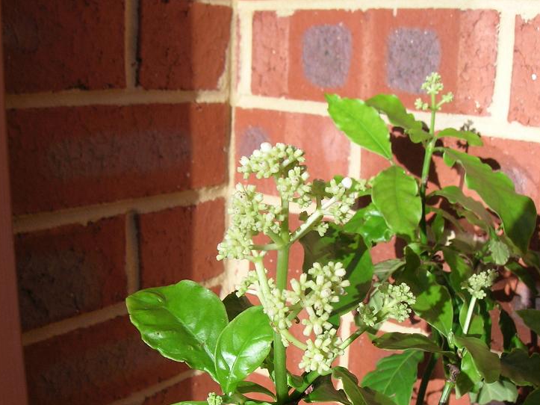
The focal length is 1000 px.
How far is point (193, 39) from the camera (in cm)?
99.5
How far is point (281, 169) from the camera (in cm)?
67.6
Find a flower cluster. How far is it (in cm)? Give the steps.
Location: (387, 305)
Edge pixels: (359, 318), (411, 292)
Size in the image = √((411 − 359)² + (318 − 292)²) = 58 px
Physical size ≈ 4.1 cm
Distance from the camera = focal length × physical size / size in the image = 1000 × 4.1 / 58 = 70.7 cm
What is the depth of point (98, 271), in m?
0.960
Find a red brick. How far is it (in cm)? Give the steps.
Location: (375, 54)
Edge pixels: (254, 52), (494, 54)
Size in the image = √((494 − 254)² + (54 − 52)²) = 240 px
Physical size ≈ 22.5 cm
Distance from the camera = focal length × physical size / size in the image = 1000 × 22.5 / 240 = 93.8 cm
